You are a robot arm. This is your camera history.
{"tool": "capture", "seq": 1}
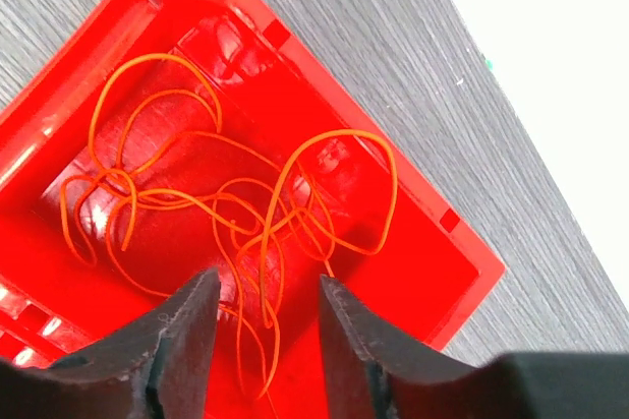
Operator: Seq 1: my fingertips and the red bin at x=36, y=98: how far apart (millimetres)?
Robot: About 103 millimetres.
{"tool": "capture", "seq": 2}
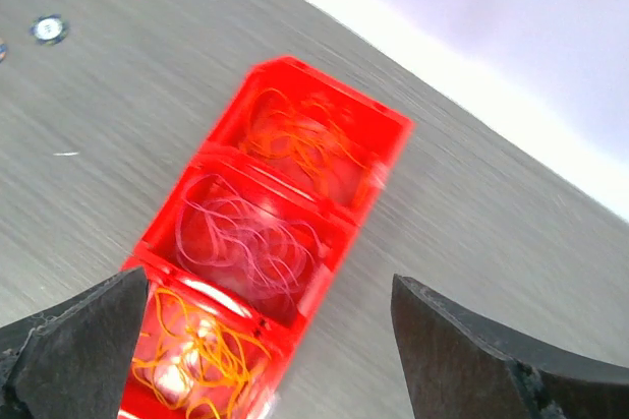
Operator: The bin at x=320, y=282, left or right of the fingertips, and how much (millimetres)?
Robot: Right by 41 millimetres.
